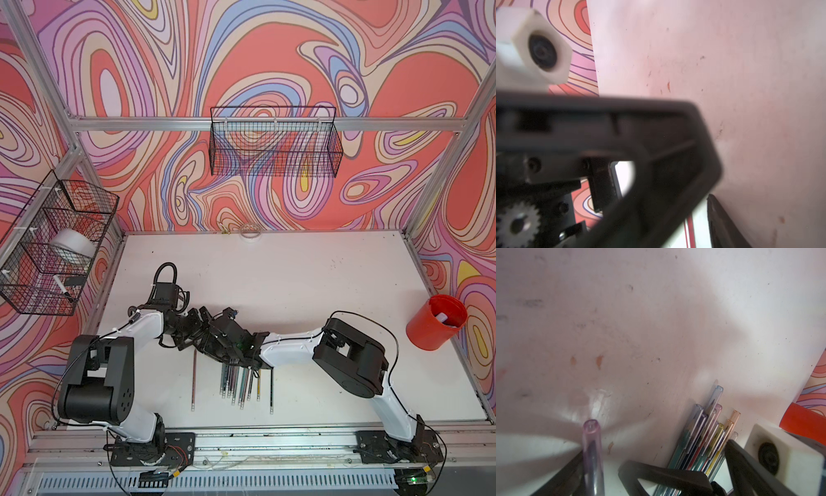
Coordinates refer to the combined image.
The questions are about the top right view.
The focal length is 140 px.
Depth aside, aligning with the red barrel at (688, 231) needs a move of 1 cm right and 5 cm down.
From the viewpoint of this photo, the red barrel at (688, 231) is 12 cm away.
